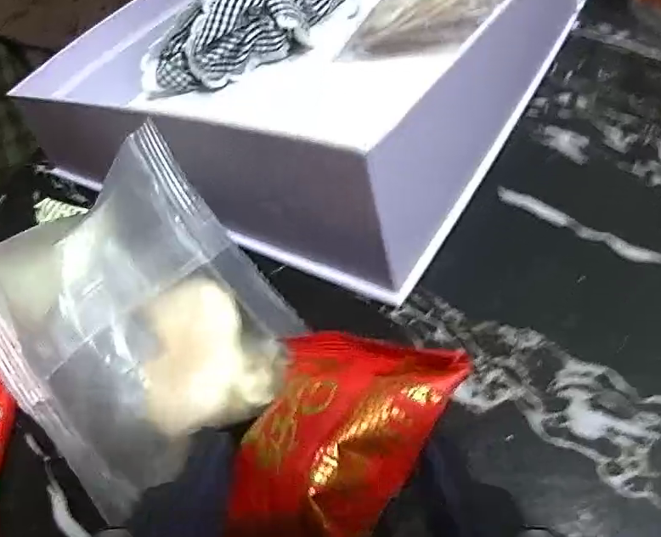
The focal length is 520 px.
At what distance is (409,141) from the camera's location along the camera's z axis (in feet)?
0.432

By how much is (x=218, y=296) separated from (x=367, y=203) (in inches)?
1.72

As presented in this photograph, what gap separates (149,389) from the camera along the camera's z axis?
12.0 cm

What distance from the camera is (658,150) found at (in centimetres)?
17.8

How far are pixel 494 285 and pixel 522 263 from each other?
1.3 cm

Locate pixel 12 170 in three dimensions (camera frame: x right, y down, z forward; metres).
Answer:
(-0.448, -0.146, 0.634)

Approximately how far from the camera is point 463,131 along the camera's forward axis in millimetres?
161

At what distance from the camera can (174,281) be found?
0.129 m

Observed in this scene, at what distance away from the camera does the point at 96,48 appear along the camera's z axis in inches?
10.20

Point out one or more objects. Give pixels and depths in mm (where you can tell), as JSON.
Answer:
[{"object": "clear zip bag", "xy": [126, 326]}, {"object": "small red foil pouch", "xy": [338, 445], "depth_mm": 102}]

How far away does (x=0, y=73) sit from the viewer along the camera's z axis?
0.599 metres

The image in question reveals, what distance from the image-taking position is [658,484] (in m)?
0.105

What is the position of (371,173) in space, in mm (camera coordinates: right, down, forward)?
(10, -22, 122)

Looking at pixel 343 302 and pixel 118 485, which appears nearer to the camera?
pixel 118 485

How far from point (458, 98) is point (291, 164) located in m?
0.055

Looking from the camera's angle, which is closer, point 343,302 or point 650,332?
point 650,332

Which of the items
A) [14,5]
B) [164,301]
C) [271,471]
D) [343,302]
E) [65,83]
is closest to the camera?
[271,471]

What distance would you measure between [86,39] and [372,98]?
0.546 ft
